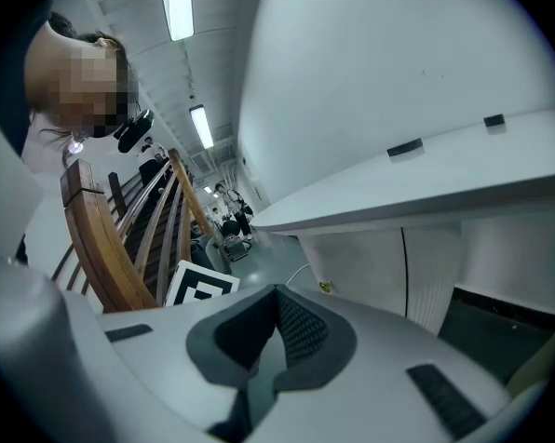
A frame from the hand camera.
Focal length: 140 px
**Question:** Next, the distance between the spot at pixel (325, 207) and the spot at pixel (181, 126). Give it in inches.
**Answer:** approximately 116.8 in

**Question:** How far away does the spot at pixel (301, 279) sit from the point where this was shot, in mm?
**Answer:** approximately 1351 mm

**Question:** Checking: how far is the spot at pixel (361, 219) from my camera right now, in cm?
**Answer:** approximately 9.0 cm

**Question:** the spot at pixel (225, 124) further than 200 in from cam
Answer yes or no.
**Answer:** no

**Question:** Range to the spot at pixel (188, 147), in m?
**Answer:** approximately 2.601 m

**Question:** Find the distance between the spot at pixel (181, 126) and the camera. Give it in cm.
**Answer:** approximately 186.5 cm

